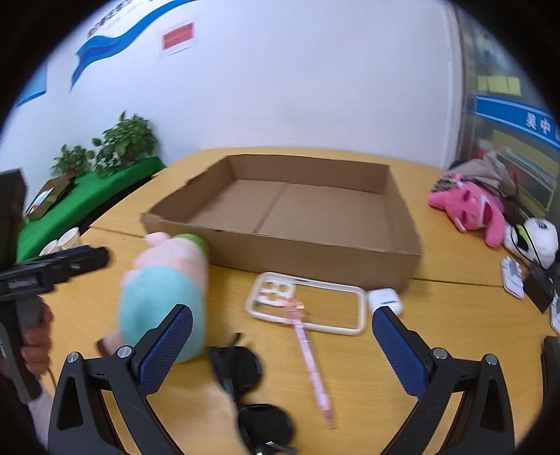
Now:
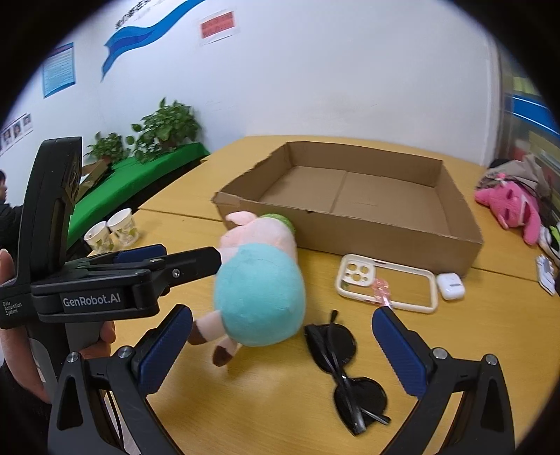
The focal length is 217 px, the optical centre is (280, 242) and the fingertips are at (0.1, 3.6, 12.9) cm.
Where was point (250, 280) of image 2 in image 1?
[143, 302]
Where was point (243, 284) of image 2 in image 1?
[137, 305]
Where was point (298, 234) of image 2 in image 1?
[213, 253]
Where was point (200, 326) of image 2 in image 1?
[107, 343]
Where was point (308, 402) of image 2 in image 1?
[211, 425]
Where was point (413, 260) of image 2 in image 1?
[341, 276]
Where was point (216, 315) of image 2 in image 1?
[119, 333]
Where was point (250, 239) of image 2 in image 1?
[154, 261]
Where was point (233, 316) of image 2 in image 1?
[130, 336]
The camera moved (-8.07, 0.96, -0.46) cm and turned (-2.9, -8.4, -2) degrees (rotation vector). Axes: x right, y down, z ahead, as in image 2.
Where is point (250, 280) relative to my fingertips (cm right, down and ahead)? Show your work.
Same point in image 1: (143, 302)
Lens distortion: too large to triangulate
Depth ≈ 19.5 cm
Right of the camera = (x − centre x) × depth ÷ focal length = (250 − 280) × 19.5 ÷ 217 = -2.7 cm
Down from the camera = (y − centre y) × depth ÷ focal length = (280 − 242) × 19.5 ÷ 217 = 3.4 cm
From the fingertips = (right, down, depth) − fingertips = (-2.7, 3.4, 19.5) − (0.1, 3.6, 12.9) = (-2.8, -0.2, 6.6) cm
Would closing now pinch that exact spot? no
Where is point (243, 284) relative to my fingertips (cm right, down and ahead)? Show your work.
Same point in image 1: (137, 305)
Lens distortion: too large to triangulate
Depth ≈ 19.4 cm
Right of the camera = (x − centre x) × depth ÷ focal length = (243 − 280) × 19.4 ÷ 217 = -3.3 cm
Down from the camera = (y − centre y) × depth ÷ focal length = (284 − 242) × 19.4 ÷ 217 = 3.8 cm
From the fingertips = (right, down, depth) − fingertips = (-3.3, 3.8, 19.4) − (0.1, 3.6, 12.9) = (-3.4, 0.2, 6.5) cm
Would closing now pinch that exact spot? no
